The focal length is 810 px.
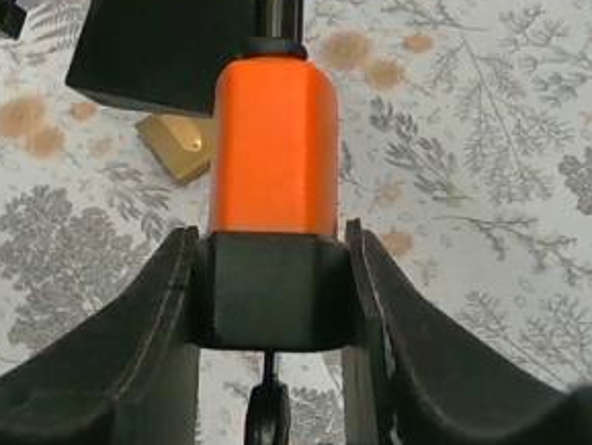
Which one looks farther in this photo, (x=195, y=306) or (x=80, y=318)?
(x=80, y=318)

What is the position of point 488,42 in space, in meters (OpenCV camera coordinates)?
(0.143, -0.134, 0.591)

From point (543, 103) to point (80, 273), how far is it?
0.337 metres

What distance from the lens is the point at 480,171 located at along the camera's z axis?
20.97 inches

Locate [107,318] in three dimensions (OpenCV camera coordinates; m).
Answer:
(-0.023, 0.012, 0.101)

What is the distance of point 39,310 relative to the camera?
53.6 cm

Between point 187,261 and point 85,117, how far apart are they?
524 mm

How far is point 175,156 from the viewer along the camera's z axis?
56.6cm

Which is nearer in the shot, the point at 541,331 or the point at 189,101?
the point at 189,101

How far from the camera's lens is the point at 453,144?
1.796ft

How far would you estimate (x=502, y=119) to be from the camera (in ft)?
1.809

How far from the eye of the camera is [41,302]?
53.9 cm

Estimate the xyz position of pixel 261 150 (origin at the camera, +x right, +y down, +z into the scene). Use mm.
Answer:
(-5, -10, 113)

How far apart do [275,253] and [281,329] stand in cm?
1.0

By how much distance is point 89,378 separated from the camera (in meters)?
0.083

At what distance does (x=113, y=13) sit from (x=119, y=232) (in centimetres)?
34.8

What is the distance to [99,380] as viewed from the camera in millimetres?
82

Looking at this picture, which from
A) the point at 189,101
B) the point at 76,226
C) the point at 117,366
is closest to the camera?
the point at 117,366

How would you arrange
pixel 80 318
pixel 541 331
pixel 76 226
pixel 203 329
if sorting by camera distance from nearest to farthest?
pixel 203 329 → pixel 541 331 → pixel 80 318 → pixel 76 226

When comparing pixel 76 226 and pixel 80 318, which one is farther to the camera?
pixel 76 226

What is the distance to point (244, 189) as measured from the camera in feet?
0.370
